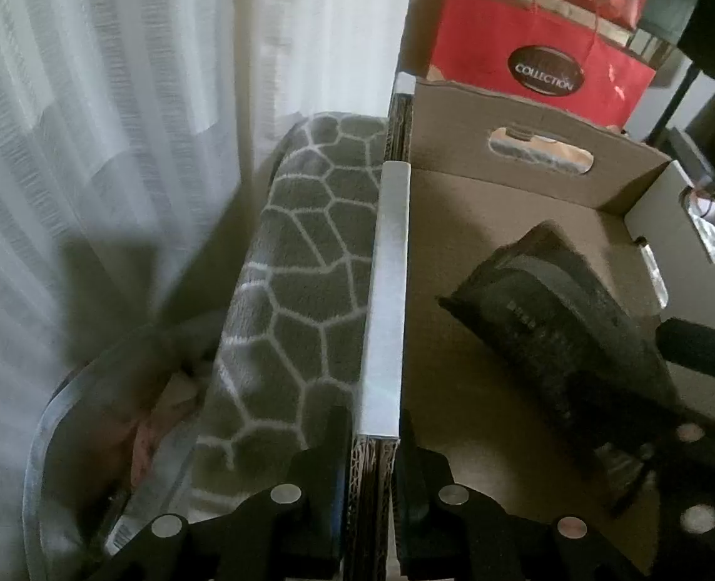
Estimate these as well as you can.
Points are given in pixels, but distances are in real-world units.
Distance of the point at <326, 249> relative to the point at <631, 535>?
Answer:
Roughly 0.196 meters in a straight line.
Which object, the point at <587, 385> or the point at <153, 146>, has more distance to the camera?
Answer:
The point at <153, 146> is the farther one.
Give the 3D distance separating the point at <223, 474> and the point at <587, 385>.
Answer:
It comes to 0.132 meters.
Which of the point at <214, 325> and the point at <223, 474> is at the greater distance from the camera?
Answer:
It's the point at <214, 325>.
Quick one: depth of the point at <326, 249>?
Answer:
About 0.183 meters.
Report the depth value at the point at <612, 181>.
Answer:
0.198 meters, roughly.
